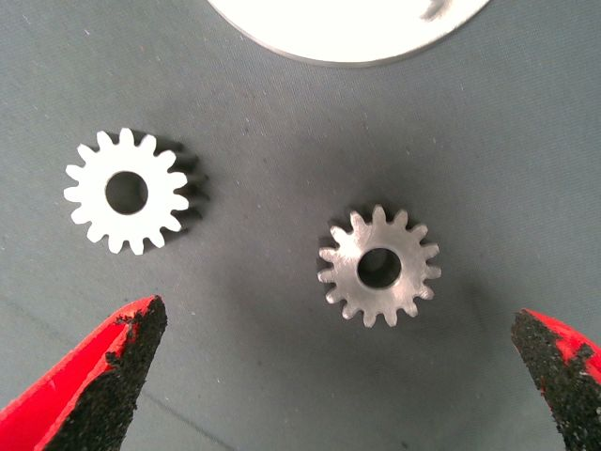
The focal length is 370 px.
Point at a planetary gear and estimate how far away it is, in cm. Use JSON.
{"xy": [391, 237], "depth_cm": 12.1}
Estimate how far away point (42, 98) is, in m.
0.14
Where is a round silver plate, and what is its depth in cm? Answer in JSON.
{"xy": [336, 32], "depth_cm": 12.6}
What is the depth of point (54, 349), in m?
0.15
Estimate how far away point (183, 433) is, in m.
0.15
